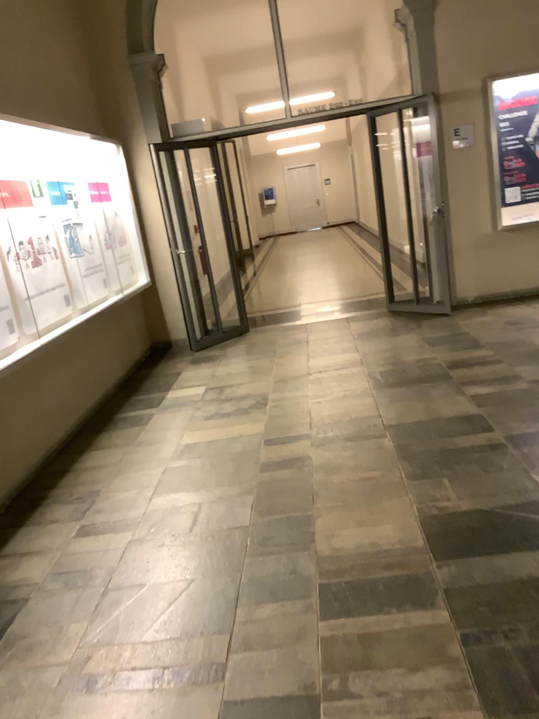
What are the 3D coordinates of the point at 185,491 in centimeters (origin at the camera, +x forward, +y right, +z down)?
(327, -45, 76)

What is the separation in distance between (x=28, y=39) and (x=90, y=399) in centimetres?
270

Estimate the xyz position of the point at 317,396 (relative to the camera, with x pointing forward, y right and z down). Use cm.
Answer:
(437, 36, 32)

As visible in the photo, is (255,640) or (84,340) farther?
(84,340)

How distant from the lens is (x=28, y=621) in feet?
7.84

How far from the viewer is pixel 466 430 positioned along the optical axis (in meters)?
3.43

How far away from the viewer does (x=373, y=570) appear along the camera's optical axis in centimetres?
235

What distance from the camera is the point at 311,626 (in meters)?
2.10

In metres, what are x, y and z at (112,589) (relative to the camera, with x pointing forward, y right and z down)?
(2.50, -0.65, 0.99)

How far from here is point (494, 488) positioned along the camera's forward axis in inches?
109

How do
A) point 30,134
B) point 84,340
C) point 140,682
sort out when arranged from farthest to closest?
1. point 84,340
2. point 30,134
3. point 140,682

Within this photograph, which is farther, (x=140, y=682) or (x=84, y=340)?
(x=84, y=340)

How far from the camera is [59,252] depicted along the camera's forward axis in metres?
4.50

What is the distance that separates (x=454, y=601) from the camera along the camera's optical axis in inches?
82.8

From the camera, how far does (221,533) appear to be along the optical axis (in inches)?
110

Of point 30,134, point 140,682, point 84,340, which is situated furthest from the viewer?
point 84,340

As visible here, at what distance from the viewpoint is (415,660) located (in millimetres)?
1888

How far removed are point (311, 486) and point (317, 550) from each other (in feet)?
1.90

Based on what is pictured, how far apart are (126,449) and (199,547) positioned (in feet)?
4.77

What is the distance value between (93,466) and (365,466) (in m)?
1.74

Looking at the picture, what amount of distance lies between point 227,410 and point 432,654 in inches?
106

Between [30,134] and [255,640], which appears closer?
[255,640]

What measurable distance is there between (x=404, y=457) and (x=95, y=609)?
1706 mm
